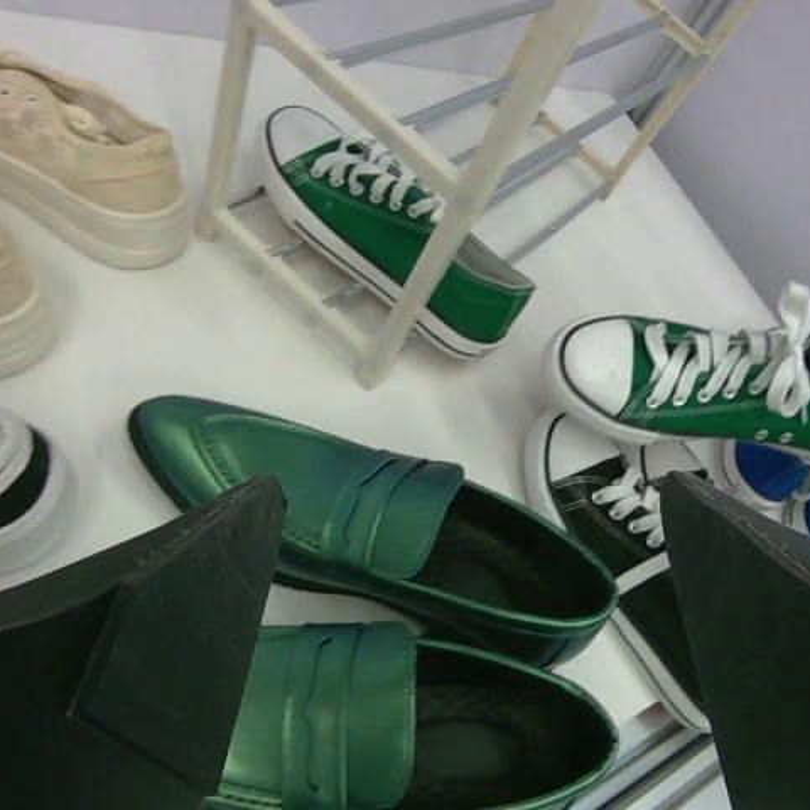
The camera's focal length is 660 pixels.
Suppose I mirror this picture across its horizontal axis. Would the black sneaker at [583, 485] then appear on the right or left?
right
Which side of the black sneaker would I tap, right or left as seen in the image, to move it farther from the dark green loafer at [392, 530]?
left
